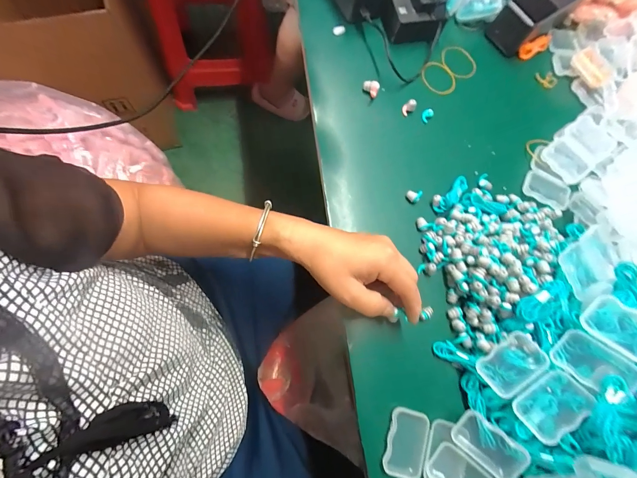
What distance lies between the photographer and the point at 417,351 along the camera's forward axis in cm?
31.8

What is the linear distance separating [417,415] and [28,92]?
0.922 m

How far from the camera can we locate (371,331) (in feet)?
1.065

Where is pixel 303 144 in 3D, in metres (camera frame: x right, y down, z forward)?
(-0.056, -0.355, 1.127)

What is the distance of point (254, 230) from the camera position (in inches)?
10.75

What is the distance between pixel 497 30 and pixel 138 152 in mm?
717

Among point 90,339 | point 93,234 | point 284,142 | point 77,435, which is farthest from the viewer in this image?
point 284,142

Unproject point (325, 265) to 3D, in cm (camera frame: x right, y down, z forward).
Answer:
(0.6, 2.2, 25.2)

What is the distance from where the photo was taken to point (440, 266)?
1.088 feet

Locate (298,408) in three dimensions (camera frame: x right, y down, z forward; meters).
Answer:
(-0.033, 0.282, 0.501)

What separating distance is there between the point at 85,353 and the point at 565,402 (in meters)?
0.392

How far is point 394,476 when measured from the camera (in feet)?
0.889

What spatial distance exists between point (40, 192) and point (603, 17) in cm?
70.9

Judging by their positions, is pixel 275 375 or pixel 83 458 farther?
pixel 275 375

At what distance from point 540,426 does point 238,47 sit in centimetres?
129.2

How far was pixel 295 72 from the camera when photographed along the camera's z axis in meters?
0.979

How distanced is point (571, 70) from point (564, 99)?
39mm

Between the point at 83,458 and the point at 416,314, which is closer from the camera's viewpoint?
the point at 83,458

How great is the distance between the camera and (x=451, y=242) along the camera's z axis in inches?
12.73

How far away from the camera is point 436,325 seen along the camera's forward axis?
32.1cm

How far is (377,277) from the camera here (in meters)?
0.259

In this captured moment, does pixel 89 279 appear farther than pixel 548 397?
No

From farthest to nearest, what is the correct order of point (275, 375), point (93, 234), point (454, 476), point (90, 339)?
1. point (275, 375)
2. point (454, 476)
3. point (93, 234)
4. point (90, 339)
